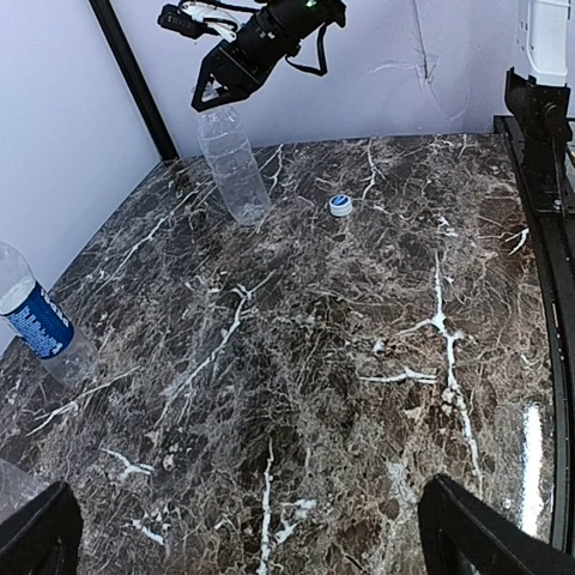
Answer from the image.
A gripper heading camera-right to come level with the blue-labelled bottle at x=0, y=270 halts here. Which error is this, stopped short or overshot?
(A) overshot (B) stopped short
(A)
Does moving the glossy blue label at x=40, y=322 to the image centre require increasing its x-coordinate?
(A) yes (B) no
(A)
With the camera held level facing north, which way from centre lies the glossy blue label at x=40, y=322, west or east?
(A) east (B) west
(B)
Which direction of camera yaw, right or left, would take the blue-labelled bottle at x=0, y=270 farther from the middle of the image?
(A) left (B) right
(B)
